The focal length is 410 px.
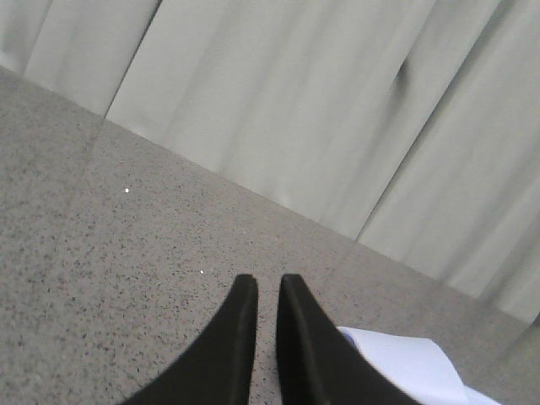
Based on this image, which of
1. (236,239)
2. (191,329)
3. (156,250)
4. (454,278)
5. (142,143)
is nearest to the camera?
(191,329)

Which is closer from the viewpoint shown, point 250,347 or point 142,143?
point 250,347

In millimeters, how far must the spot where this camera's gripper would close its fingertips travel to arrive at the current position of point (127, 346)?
184

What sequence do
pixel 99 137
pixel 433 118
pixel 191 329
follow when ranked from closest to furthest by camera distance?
pixel 191 329
pixel 99 137
pixel 433 118

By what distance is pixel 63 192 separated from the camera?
38.0 cm

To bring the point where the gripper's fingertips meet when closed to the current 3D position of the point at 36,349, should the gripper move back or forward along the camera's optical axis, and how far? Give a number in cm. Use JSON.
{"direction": "forward", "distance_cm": 11.3}

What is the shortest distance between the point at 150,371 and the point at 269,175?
0.427 meters

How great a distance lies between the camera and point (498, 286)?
30.14 inches

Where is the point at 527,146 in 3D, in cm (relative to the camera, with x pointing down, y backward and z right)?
(-6.2, -66.5, 40.7)

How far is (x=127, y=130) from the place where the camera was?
61.0 cm

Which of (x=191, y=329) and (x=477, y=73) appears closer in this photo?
(x=191, y=329)

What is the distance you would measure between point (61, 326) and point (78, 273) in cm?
5.3

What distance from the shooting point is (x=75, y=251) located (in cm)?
31.7

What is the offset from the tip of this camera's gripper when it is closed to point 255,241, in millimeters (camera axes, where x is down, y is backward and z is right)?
(33, -377, -18)

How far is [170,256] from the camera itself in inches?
14.75

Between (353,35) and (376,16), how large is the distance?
3.8 cm

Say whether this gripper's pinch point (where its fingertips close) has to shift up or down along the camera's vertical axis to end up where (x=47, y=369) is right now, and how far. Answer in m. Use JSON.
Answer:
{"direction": "down", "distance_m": 0.065}

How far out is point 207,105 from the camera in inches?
23.95

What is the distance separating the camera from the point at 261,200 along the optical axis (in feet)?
2.089

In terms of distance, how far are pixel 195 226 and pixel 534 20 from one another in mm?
553

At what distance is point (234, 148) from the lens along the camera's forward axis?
63.8 cm

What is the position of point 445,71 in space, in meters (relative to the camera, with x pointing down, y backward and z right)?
(-0.167, -0.611, 0.255)

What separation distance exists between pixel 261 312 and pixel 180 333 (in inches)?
3.67

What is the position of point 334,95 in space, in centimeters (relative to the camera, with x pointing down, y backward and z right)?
(-13.4, -61.9, 9.5)

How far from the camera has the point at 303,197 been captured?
669 mm

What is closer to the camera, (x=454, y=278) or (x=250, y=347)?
(x=250, y=347)

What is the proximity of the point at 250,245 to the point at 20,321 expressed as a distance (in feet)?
0.873
